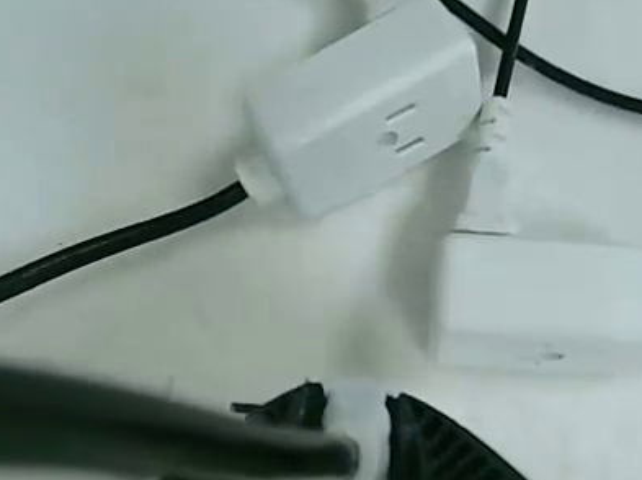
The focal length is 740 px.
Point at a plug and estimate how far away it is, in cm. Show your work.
Position in the image: (384, 98)
Opposite edges: (241, 181), (474, 49)
Size in pixels = √((474 − 241)² + (181 − 49)²) = 268 px
Actual size ≈ 5.6 cm
Depth = focal length × actual size / size in pixels = 740 × 5.6 / 268 = 15.5 cm
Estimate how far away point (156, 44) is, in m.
0.187
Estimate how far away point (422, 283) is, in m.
0.168
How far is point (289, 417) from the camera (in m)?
0.124
